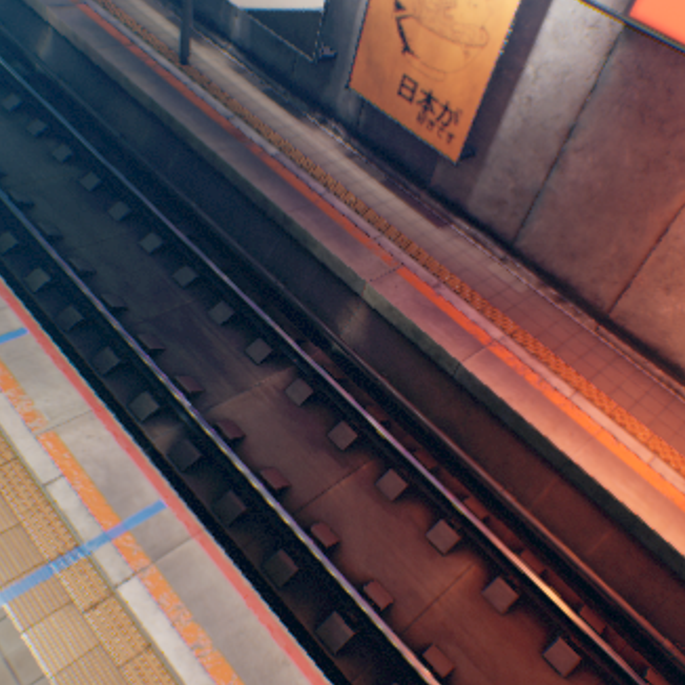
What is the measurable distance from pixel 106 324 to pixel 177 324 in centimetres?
109

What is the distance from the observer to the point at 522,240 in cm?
1154

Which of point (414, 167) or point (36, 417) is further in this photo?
point (414, 167)

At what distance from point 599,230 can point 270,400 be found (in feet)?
18.9

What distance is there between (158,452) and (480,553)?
458cm

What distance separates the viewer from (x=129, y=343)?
32.2ft

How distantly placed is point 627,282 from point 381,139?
17.6 ft

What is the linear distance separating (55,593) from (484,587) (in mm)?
5226

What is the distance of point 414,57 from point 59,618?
9.37 metres

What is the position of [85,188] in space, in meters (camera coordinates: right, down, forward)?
(-4.77, -2.87, 12.61)

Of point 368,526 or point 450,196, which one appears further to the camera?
point 450,196

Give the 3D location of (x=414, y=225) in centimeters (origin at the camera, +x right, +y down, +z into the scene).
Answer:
(131, -208, 1203)

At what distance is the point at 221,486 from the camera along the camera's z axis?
8913mm

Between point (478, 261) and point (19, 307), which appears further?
point (478, 261)

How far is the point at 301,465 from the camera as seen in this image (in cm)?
942

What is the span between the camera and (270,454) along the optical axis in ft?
30.9

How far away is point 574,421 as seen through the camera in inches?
374

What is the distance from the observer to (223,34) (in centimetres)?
1512

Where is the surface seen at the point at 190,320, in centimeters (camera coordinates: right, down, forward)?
(-245, -35, 1088)

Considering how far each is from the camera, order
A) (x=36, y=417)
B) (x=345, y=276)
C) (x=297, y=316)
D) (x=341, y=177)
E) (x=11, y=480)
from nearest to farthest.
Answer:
(x=11, y=480) → (x=36, y=417) → (x=345, y=276) → (x=297, y=316) → (x=341, y=177)

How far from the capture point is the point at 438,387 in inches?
404

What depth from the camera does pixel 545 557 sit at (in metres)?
9.49

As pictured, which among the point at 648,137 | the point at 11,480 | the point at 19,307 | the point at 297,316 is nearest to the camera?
the point at 11,480
